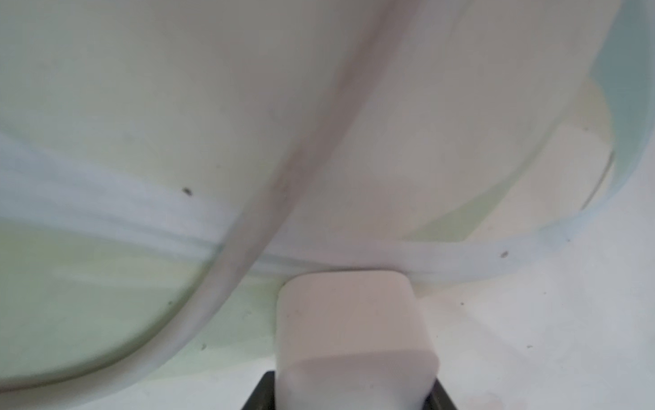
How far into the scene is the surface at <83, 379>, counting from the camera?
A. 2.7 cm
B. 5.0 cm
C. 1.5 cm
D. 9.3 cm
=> D.
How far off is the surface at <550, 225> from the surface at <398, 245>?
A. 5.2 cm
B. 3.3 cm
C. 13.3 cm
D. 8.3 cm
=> A.
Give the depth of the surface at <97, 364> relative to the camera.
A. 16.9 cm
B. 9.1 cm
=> B.
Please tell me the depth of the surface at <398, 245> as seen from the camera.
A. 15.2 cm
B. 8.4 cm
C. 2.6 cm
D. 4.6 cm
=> B.
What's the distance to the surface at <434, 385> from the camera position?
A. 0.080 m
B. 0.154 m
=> A.
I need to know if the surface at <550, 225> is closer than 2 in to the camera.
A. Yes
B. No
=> B.
